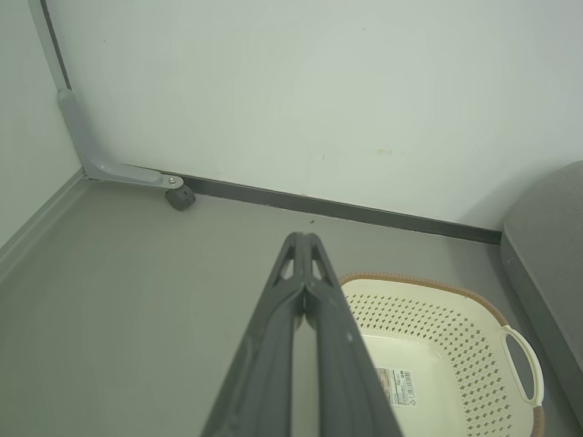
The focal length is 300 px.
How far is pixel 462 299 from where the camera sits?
46.9 centimetres

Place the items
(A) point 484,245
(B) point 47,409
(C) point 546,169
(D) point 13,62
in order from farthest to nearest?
(A) point 484,245 > (C) point 546,169 > (D) point 13,62 > (B) point 47,409

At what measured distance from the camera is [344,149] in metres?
0.637

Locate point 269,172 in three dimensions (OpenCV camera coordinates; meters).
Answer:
(-0.048, -0.107, 0.700)

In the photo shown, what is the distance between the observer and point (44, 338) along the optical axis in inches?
18.32

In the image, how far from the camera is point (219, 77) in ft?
1.859

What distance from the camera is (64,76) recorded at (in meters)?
0.574

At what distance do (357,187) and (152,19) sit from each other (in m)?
0.516

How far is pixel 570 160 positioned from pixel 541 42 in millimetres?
273

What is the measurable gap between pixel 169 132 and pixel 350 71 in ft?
1.309

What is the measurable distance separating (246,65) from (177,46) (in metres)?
0.128

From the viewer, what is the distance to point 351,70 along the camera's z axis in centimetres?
53.2

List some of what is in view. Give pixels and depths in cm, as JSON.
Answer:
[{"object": "basket", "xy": [457, 328], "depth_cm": 49.7}]

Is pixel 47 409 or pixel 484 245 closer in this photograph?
pixel 47 409

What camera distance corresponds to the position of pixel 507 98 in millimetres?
525

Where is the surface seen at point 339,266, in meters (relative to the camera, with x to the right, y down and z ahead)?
(0.110, 0.108, 0.653)

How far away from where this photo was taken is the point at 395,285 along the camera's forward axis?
1.538 feet

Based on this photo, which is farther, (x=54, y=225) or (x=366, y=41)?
(x=54, y=225)
